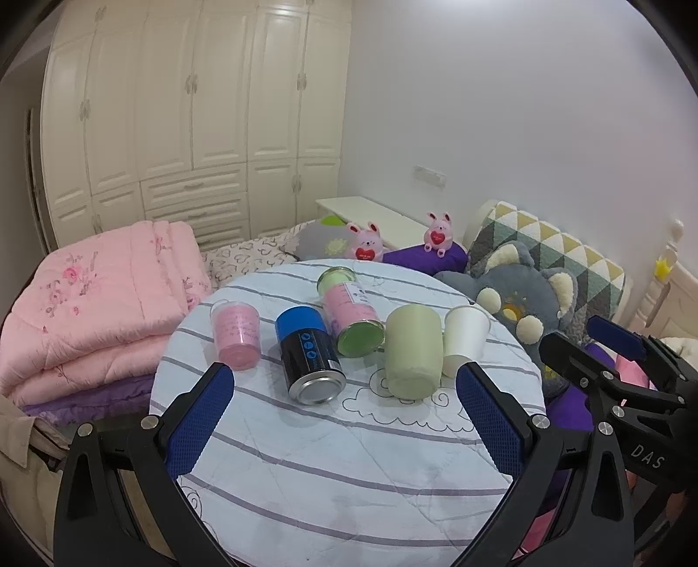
The spot at (325, 94) and the spot at (356, 515): distance in m?

2.268 m

Looking at this photo, what's the depth of the spot at (221, 172) in m?

1.630 m

So how far away from us is the spot at (292, 443) in this picture in m?

0.241 m

the depth at the spot at (418, 73) in m?

1.181 m

